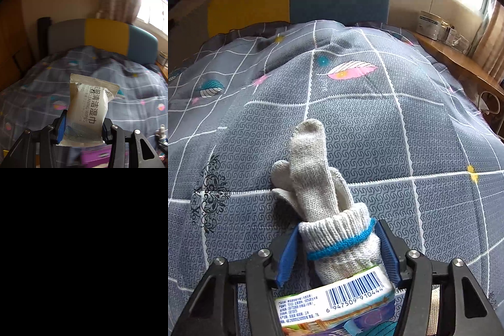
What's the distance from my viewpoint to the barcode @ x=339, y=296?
approx. 64 millimetres
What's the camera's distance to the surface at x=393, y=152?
approx. 153 millimetres
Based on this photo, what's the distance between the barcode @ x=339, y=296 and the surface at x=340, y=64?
approx. 253 millimetres
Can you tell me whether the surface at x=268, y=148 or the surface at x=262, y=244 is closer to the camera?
the surface at x=262, y=244
